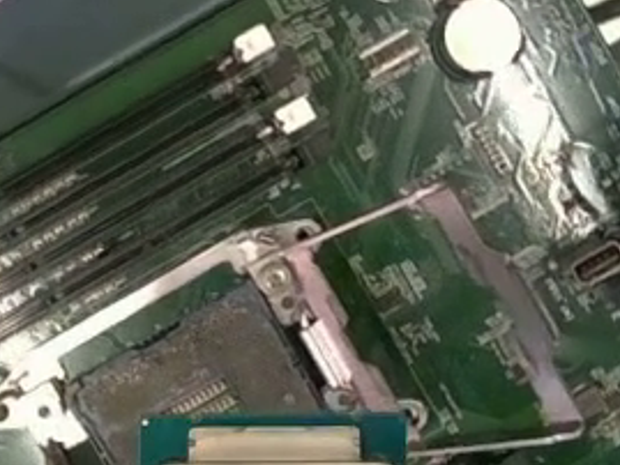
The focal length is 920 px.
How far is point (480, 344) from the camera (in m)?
0.25
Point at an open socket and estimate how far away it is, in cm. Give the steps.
Position in the image: (190, 369)
Endpoints: (103, 448), (286, 341)
Apparent size = sqrt((286 - 103)**2 + (448 - 341)**2) = 212 px
Physical size ~ 5.6 cm
Distance = focal length * physical size / apparent size = 920 * 5.6 / 212 = 24.3 cm
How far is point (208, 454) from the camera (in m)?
0.15
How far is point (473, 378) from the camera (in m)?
0.25
